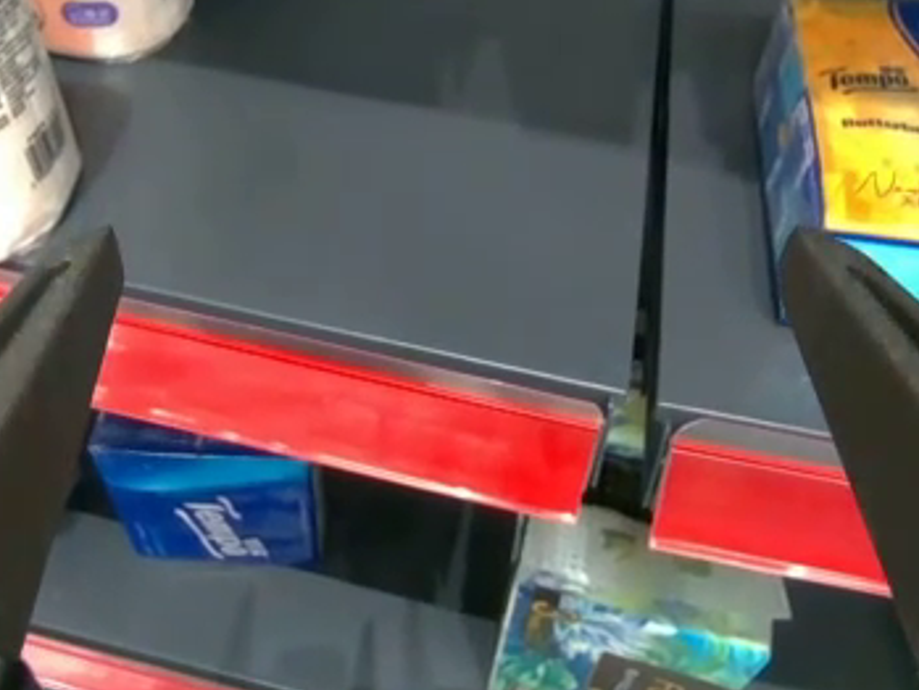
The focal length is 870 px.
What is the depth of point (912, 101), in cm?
29.7
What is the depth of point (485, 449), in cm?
28.2
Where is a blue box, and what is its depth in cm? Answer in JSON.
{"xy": [214, 501], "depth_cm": 61.8}
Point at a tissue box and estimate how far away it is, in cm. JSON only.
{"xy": [635, 633], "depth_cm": 46.4}
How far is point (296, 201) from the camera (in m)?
0.342
